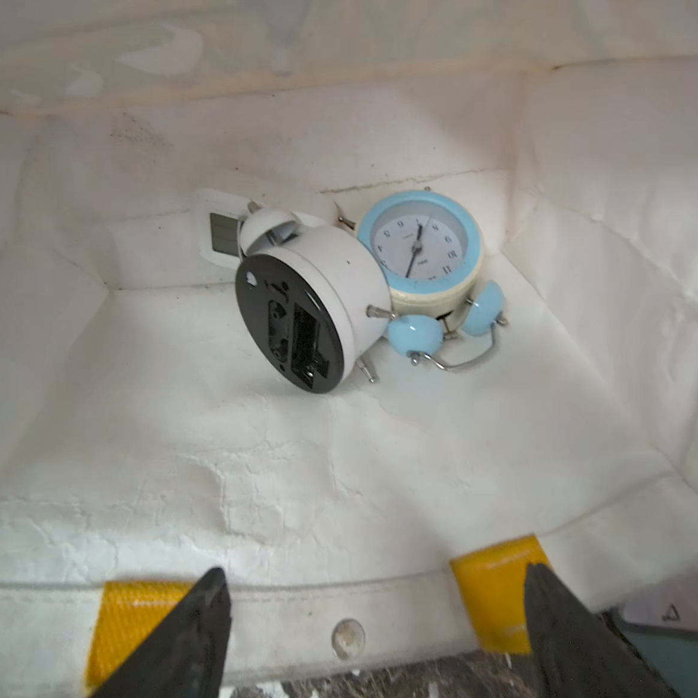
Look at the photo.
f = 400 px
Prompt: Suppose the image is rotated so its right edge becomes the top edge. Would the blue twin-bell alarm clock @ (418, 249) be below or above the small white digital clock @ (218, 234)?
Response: Above.

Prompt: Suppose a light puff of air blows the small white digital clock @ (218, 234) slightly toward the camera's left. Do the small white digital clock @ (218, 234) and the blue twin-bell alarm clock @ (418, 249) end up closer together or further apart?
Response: Further apart.

